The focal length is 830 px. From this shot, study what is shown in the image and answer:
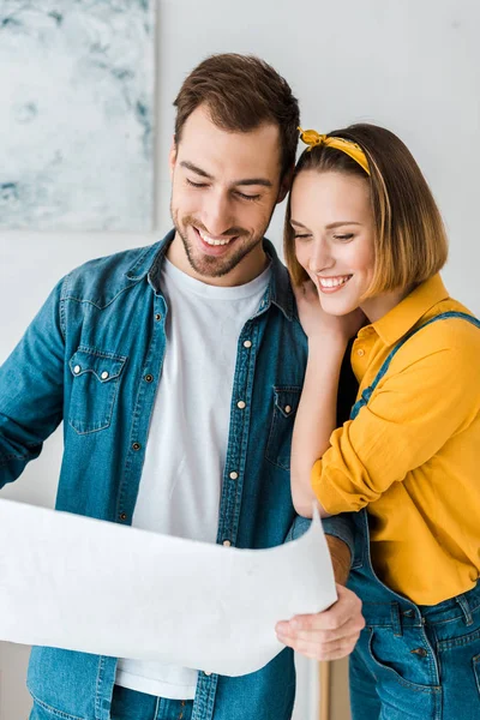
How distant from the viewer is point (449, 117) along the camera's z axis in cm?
232

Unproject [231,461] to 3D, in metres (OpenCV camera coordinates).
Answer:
(-0.01, 0.15, 1.23)

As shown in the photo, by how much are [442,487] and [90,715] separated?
23.6 inches

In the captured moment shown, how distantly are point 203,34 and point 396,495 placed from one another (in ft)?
4.94

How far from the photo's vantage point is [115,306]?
50.3 inches

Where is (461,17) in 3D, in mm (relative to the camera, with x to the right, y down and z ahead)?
(606, -938, 2285)

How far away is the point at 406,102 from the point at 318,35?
30 cm

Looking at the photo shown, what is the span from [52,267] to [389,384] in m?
1.37

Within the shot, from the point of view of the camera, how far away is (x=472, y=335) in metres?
1.12

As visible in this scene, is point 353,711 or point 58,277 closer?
point 353,711

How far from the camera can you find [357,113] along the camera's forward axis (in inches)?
90.0

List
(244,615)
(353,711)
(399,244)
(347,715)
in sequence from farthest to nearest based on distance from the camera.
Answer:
1. (347,715)
2. (353,711)
3. (399,244)
4. (244,615)

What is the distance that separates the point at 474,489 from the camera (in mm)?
1142

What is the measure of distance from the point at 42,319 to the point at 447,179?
1.46 meters

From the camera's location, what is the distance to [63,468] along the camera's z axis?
1249 millimetres

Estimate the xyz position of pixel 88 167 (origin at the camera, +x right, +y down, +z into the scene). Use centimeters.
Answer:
(-40, -51, 223)

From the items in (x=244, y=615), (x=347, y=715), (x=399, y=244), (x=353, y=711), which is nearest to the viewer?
(x=244, y=615)

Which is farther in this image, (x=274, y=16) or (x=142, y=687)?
(x=274, y=16)

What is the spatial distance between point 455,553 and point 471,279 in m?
1.36

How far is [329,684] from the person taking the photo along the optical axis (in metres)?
2.11

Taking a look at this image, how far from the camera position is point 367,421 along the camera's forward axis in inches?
43.0

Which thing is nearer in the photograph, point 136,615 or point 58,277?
point 136,615

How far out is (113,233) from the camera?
2.27 meters
